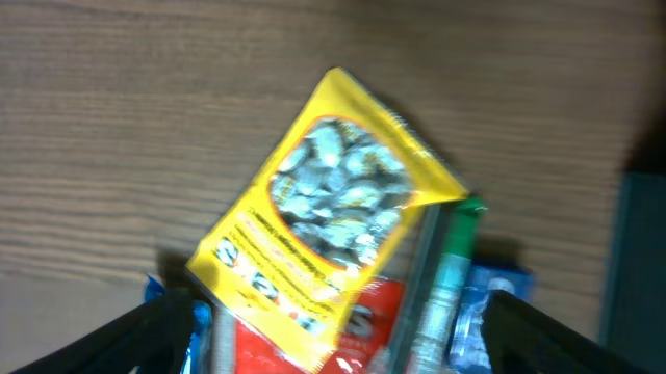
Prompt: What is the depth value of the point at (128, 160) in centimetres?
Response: 23.9

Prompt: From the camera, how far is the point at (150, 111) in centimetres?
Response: 23.2

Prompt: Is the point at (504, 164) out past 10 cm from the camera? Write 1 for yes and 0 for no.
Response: 1

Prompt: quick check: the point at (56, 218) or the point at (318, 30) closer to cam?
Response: point at (318, 30)

